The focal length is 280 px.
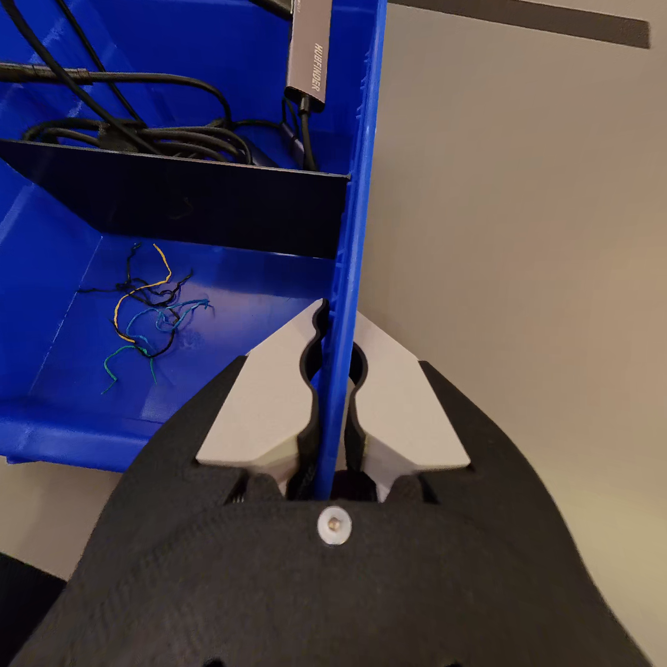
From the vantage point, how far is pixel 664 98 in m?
0.26

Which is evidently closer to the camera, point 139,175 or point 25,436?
point 25,436

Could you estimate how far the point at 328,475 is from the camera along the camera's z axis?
8.2 cm

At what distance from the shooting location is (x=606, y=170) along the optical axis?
0.774 ft

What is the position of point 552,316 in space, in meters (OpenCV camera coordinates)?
(0.154, -0.012, 0.196)

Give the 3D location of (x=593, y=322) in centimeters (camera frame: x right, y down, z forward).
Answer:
(18.1, -0.8, 19.5)

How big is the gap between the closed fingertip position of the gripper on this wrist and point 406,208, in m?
0.13

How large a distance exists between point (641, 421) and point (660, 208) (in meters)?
0.18

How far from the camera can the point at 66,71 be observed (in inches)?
6.01

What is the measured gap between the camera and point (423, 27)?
0.30m

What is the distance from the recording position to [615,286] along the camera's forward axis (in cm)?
20.3

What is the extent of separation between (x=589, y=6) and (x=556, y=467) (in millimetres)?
482

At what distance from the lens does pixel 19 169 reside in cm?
15.9

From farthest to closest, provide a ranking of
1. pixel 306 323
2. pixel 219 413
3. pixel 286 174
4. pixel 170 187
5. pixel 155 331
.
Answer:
pixel 155 331 → pixel 170 187 → pixel 286 174 → pixel 306 323 → pixel 219 413

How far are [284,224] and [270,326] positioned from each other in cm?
6.7

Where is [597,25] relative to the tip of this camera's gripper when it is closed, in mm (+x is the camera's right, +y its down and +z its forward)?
(279, -311, 144)

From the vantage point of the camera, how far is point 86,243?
7.99 inches

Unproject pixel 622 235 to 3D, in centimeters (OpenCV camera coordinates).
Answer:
(22.3, -7.6, 21.6)

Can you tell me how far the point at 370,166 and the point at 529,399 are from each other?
170 mm

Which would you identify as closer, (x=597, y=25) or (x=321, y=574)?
(x=321, y=574)

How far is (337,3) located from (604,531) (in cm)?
35.0

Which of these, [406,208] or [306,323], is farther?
[406,208]

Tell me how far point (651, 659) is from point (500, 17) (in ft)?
1.74

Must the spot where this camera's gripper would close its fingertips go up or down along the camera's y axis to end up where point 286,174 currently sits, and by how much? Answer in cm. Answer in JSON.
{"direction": "up", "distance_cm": 6.3}

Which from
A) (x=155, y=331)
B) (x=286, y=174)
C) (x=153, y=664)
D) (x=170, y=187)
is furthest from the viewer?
(x=155, y=331)

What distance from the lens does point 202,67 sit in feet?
0.70

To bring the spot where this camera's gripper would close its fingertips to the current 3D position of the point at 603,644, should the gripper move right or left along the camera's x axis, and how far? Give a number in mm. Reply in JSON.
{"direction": "right", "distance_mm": 39}
